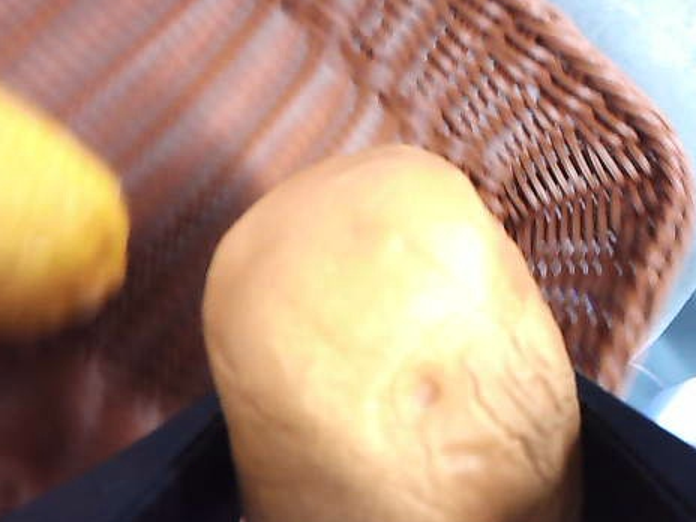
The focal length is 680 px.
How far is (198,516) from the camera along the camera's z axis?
0.125m

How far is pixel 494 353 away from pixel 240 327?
39 mm

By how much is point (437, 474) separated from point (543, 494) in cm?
2.1

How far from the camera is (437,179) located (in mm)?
109

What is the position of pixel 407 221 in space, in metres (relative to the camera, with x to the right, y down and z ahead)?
(0.009, -0.006, 0.101)

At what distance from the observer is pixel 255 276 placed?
10.4 centimetres

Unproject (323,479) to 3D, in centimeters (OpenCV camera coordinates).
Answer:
(-0.4, 3.3, 10.5)

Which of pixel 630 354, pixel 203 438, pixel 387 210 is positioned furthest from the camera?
pixel 630 354

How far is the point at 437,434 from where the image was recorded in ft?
0.339

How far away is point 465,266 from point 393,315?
0.044 ft

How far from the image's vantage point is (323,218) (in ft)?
0.341

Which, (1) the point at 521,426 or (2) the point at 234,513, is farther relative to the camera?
(2) the point at 234,513

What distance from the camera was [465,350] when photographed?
10.2 centimetres

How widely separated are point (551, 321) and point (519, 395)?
2.0cm

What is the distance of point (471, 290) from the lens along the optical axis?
10.1cm

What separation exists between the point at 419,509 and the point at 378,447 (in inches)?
0.49

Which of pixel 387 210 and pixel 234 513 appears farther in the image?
pixel 234 513

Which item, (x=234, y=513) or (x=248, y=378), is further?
(x=234, y=513)

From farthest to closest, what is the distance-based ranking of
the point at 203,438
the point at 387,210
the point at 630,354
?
the point at 630,354
the point at 203,438
the point at 387,210

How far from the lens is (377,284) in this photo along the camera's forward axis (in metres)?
0.099

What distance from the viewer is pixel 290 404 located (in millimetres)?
102

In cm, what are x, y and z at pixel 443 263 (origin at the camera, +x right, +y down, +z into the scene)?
(1.4, 0.0, 10.0)

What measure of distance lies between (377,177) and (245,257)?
0.024 meters
